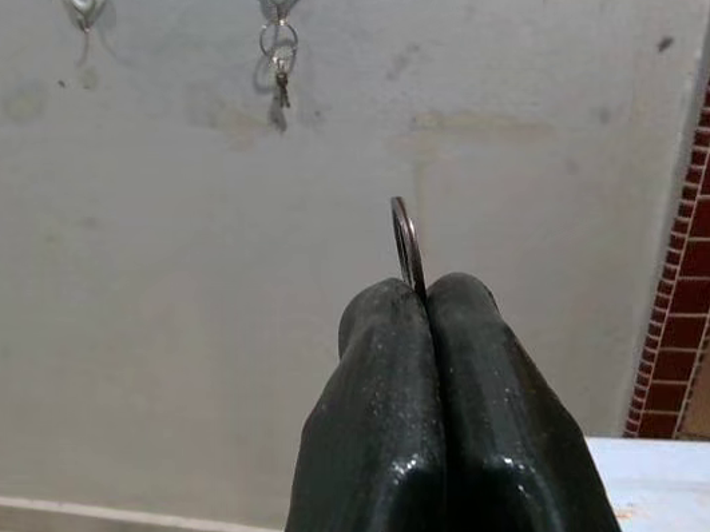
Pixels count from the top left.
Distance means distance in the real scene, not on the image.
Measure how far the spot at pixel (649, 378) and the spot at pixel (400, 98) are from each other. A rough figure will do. around 489 millimeters
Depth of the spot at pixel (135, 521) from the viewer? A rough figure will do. around 1018 millimeters
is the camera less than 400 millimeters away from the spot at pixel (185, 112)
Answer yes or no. no
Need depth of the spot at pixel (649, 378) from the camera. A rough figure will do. around 702 millimeters
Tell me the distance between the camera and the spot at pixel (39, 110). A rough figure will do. around 744 millimeters
